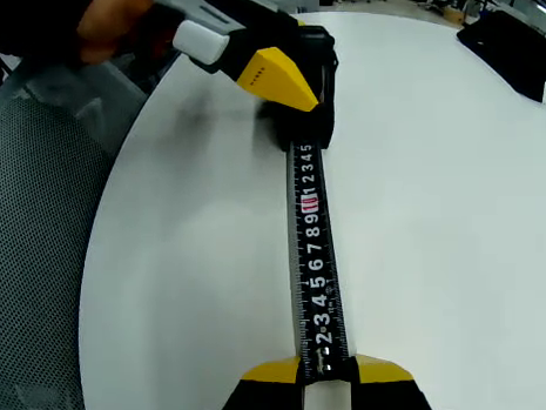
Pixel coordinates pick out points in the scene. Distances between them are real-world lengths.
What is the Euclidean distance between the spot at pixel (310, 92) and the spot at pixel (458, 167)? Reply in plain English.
The Euclidean distance from the spot at pixel (310, 92) to the spot at pixel (458, 167) measures 13.1 cm.
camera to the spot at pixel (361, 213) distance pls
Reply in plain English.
The depth of the spot at pixel (361, 213) is 15.1 cm.
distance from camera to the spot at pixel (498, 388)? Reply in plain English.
Looking through the camera, the spot at pixel (498, 388) is about 7.1 cm away.
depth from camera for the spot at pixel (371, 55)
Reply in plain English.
The spot at pixel (371, 55) is at a depth of 27.3 cm.
